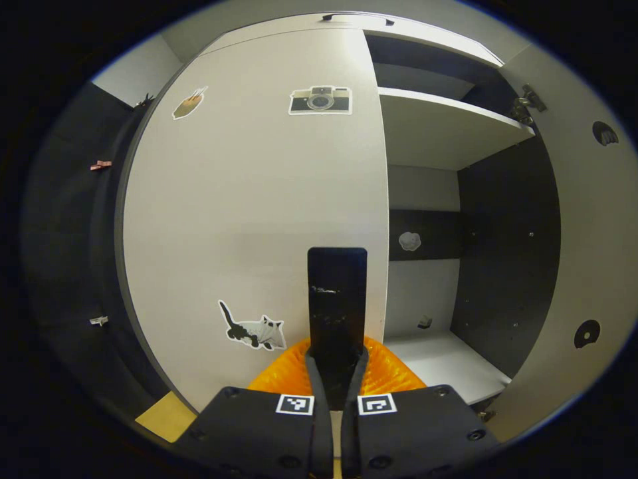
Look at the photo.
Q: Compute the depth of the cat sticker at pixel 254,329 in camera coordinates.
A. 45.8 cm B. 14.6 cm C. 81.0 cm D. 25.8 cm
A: B. 14.6 cm
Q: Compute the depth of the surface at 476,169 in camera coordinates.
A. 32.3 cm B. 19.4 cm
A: A. 32.3 cm
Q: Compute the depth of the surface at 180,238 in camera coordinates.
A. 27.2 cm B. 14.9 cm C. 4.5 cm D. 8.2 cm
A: B. 14.9 cm
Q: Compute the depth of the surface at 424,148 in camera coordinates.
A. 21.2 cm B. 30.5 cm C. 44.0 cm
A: B. 30.5 cm
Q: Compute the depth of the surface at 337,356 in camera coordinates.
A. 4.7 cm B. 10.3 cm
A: B. 10.3 cm
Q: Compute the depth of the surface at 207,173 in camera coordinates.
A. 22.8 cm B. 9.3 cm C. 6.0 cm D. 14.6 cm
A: D. 14.6 cm
